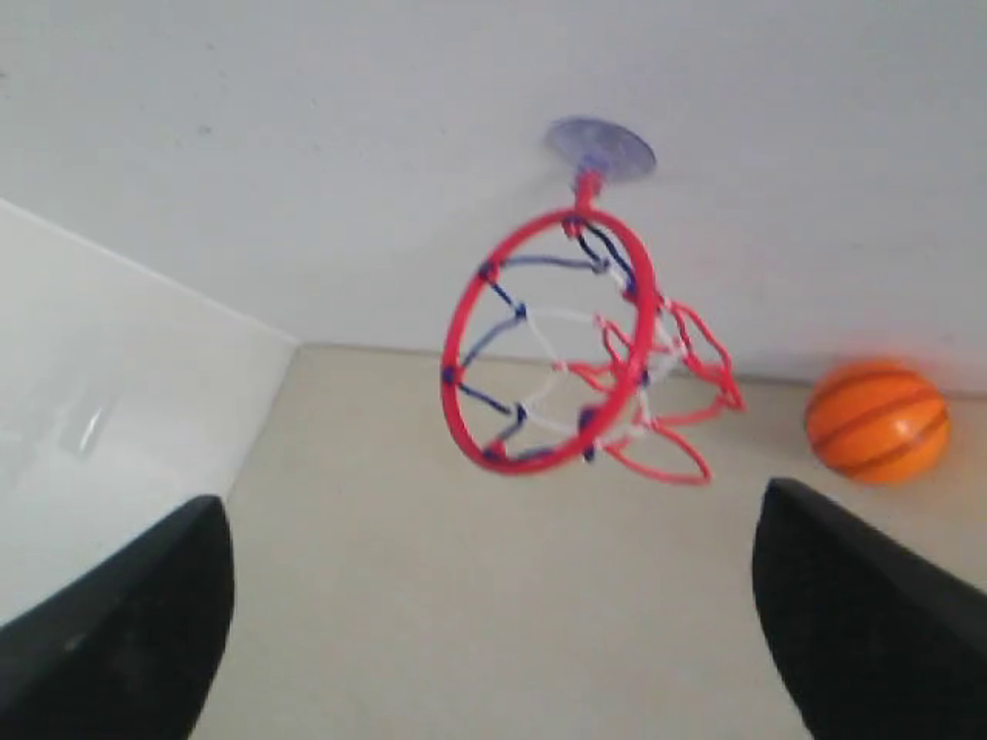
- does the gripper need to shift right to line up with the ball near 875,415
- Yep.
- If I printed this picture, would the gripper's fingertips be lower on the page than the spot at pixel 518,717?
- Nope.
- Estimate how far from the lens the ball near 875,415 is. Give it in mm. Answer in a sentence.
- That's 352 mm.
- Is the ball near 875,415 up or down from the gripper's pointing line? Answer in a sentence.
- Shift down.
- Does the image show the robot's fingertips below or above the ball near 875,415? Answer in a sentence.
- The robot's fingertips appear below the ball near 875,415 in the image.
